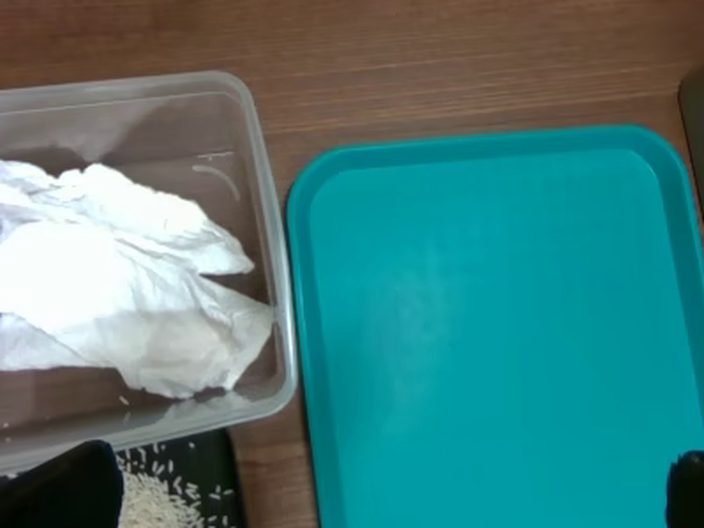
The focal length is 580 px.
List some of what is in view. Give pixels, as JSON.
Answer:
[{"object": "clear tub", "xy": [256, 216]}]

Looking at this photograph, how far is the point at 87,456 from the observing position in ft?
0.293

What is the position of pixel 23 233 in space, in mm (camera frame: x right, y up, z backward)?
(-198, 18, -362)

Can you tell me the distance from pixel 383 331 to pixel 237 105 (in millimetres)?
177

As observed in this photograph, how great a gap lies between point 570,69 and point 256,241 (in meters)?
0.282

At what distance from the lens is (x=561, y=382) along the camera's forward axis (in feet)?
1.320

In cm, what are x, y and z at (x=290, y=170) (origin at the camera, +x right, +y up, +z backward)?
(-4.3, 6.6, -41.3)

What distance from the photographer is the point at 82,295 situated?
0.364 m

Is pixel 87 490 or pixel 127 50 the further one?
pixel 127 50

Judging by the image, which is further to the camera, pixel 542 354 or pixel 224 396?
pixel 542 354

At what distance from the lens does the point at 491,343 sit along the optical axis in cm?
40.4

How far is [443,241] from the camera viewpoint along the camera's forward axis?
412 mm

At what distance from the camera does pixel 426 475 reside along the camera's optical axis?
386 mm

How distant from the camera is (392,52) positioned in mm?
435

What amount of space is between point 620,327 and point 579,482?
11.6cm

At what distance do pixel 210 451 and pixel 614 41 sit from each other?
1.440ft

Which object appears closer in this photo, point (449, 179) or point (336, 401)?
point (336, 401)

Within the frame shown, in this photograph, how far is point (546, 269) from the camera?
0.415 metres
